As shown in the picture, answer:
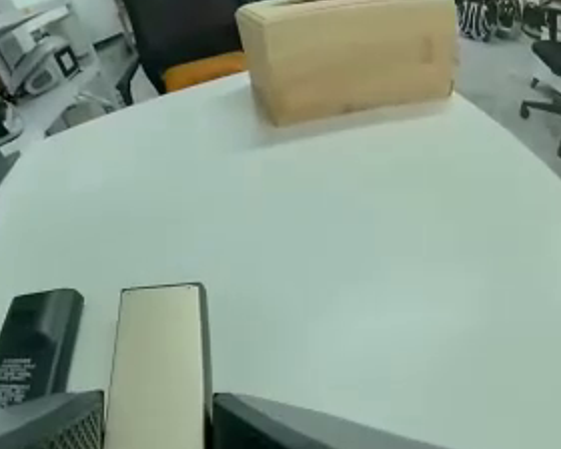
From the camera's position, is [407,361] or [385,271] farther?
[385,271]

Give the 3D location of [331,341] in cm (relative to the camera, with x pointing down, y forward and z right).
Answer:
(4.9, 13.1, 2.4)

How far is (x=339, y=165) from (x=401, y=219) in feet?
0.194

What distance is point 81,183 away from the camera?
0.235 meters

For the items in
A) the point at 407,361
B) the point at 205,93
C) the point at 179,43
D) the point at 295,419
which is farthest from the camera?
the point at 179,43

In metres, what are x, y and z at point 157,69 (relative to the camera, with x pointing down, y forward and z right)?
(-0.659, 1.126, -0.464)

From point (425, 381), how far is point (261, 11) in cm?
27.5

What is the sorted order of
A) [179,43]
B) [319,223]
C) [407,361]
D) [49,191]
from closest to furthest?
[407,361]
[319,223]
[49,191]
[179,43]

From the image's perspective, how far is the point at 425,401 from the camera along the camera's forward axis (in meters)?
0.112

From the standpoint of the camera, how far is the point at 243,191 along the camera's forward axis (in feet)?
0.674

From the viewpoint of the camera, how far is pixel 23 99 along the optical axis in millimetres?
1176

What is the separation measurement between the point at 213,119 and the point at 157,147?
62mm

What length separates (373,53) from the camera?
238 millimetres

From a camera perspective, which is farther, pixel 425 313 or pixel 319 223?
pixel 319 223

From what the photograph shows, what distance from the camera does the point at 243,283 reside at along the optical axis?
0.153 metres

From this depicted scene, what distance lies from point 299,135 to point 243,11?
0.133 metres

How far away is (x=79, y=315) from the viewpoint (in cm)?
13.2

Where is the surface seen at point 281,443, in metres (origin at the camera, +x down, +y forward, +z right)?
(0.055, 0.069, 0.004)

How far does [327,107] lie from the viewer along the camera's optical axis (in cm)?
25.6

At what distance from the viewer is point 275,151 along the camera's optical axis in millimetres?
237

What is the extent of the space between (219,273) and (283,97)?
157 mm

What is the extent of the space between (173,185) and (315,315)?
0.465 ft

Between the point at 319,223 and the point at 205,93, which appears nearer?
the point at 319,223
